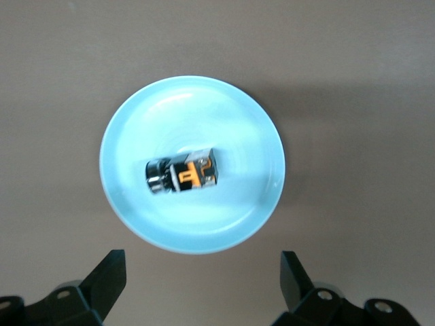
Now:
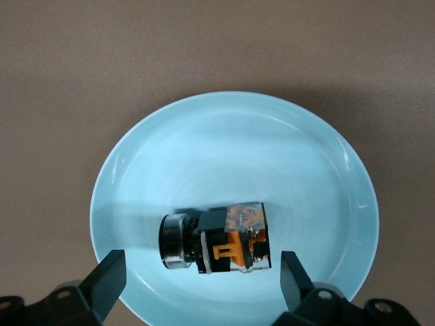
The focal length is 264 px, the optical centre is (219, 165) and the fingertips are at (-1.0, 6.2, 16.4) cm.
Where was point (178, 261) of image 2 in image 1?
[159, 188]
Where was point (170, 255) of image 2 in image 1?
[154, 185]
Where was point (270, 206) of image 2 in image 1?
[218, 150]
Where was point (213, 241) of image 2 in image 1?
[179, 170]
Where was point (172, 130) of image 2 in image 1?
[150, 104]
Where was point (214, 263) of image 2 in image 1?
[181, 185]
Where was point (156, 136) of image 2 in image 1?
[139, 110]
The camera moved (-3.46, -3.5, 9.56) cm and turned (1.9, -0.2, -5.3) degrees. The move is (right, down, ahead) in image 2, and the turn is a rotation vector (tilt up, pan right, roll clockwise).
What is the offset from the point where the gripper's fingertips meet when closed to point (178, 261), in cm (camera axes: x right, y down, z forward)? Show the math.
In image 1: (159, 188)
Lens distortion: small
Corrected for the turn = (159, 188) rotated by (-1.9, 0.2, 5.3) degrees = (158, 191)
Parallax in y = 191 - 261 = -70 px
Pixels from centre = 191 - 165 = 26 px
Depth = (focal length * move down - pixels from centre * move ahead) / parallax = (264 * (-3.5) - 26 * 9.56) / (-70) = (-924 - 248.56) / (-70) = -1172.56 / (-70) = 16.8 cm
Right of the camera = (x - centre x) * depth / focal length = (178 - 219) * 16.8 / 264 = -2.6 cm
Down from the camera = (y - centre y) * depth / focal length = (261 - 165) * 16.8 / 264 = 6.1 cm
Offset = (right, down, depth) - fingertips = (-2.6, 6.1, 16.8) - (-1.0, 6.2, 16.4) = (-1.6, -0.1, 0.4) cm
Between the fingers? yes
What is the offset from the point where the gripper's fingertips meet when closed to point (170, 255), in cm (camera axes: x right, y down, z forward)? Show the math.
In image 1: (154, 185)
Lens distortion: small
Corrected for the turn = (154, 185) rotated by (-1.9, 0.2, 5.3) degrees = (153, 188)
Parallax in y = 188 - 255 = -67 px
Pixels from centre = 188 - 165 = 23 px
Depth = (focal length * move down - pixels from centre * move ahead) / parallax = (264 * (-3.5) - 23 * 9.56) / (-67) = (-924 - 219.88) / (-67) = -1143.88 / (-67) = 17.1 cm
Right of the camera = (x - centre x) * depth / focal length = (170 - 219) * 17.1 / 264 = -3.2 cm
Down from the camera = (y - centre y) * depth / focal length = (255 - 165) * 17.1 / 264 = 5.8 cm
Offset = (right, down, depth) - fingertips = (-3.2, 5.8, 17.1) - (-1.0, 6.2, 16.4) = (-2.2, -0.4, 0.7) cm
Between the fingers? maybe
